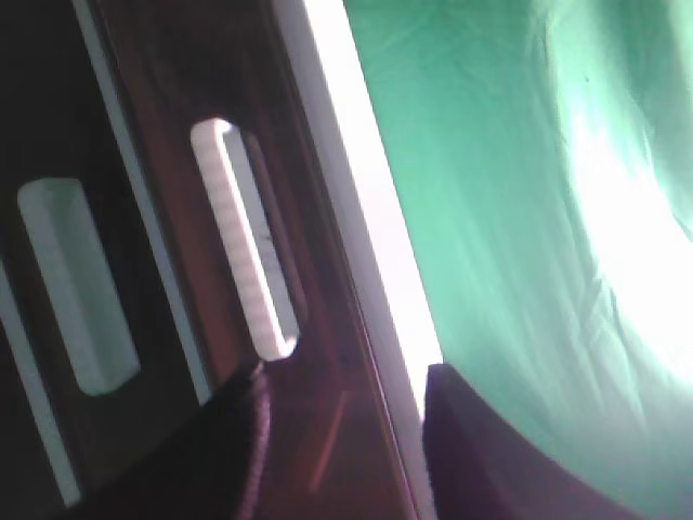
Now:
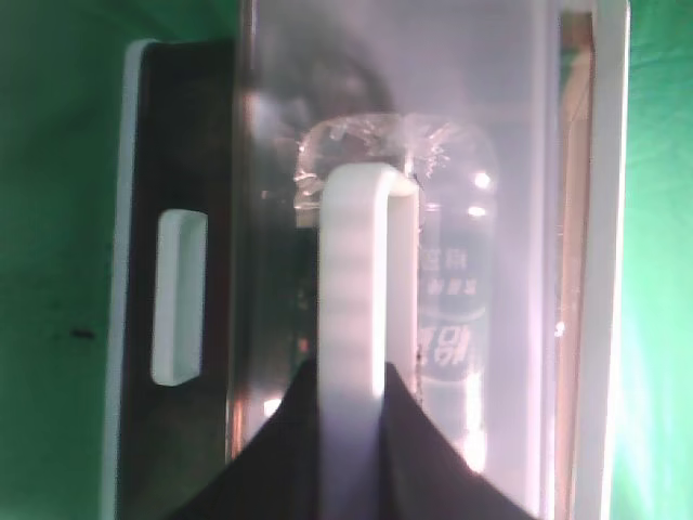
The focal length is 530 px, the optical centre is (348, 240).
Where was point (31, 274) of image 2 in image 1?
out of view
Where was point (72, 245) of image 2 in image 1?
out of view
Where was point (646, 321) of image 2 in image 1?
[469, 190]
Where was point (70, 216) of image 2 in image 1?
out of view
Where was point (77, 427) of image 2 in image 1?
out of view
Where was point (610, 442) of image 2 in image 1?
[394, 322]
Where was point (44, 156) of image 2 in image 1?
out of view
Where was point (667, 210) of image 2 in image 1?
[459, 76]
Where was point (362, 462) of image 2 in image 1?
moved
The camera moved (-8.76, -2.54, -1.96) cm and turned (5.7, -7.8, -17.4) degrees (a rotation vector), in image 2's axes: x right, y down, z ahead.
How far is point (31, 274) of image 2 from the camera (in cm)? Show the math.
In image 1: out of view, so can't triangulate
Depth ≈ 28.6 cm
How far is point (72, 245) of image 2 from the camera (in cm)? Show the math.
In image 1: out of view, so can't triangulate
Depth ≈ 31.1 cm
